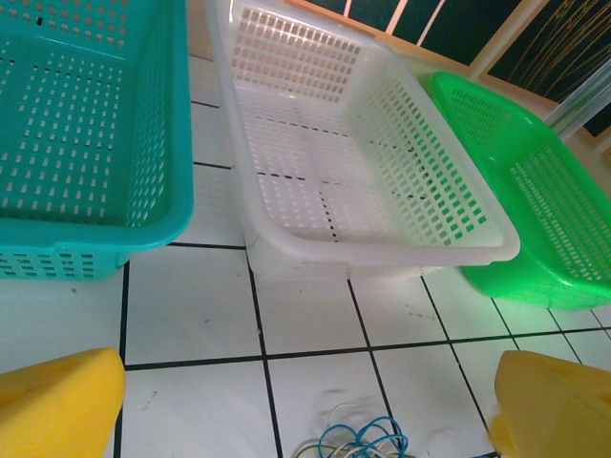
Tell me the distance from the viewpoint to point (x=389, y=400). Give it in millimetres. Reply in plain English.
It's about 312 millimeters away.
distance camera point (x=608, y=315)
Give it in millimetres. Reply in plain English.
It's about 542 millimeters away.
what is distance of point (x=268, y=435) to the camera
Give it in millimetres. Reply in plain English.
Point (x=268, y=435) sits about 257 millimeters away.
